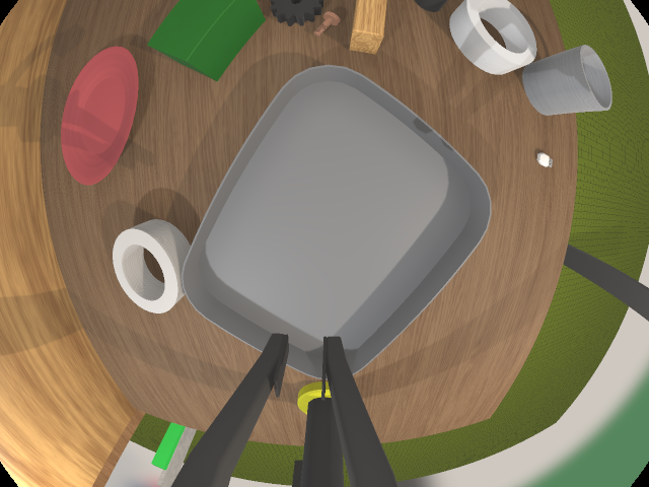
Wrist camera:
Is 40 cm more than the distance from the fingertips to the box located at x=207, y=32?
a: No
b: Yes
b: Yes
Give me the fingertip distance to the gear.
a: 17 cm
b: 31 cm
b: 31 cm
Tell me how far the end effector's fingertips are from the bolt.
a: 29 cm
b: 46 cm
c: 73 cm
a: 29 cm
Give me the in-plane correction for aiming the gripper at the block located at x=368, y=25.
a: right: 5 cm and up: 24 cm
b: left: 5 cm and up: 24 cm
c: left: 5 cm and down: 24 cm
d: right: 5 cm and down: 24 cm
a: right: 5 cm and up: 24 cm
In the end effector's frame, where vertically is the roll of tape located at x=481, y=42 compared with the gripper's line of pointing?
a: up: 25 cm
b: down: 25 cm
a: up: 25 cm
In this picture, the tray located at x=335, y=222 is left of the gripper or right?
a: right
b: left
a: right
After a 7.1 cm push forward along its pointing axis, is the end effector still shy of the roll of tape located at x=481, y=42?
a: No
b: Yes
b: Yes
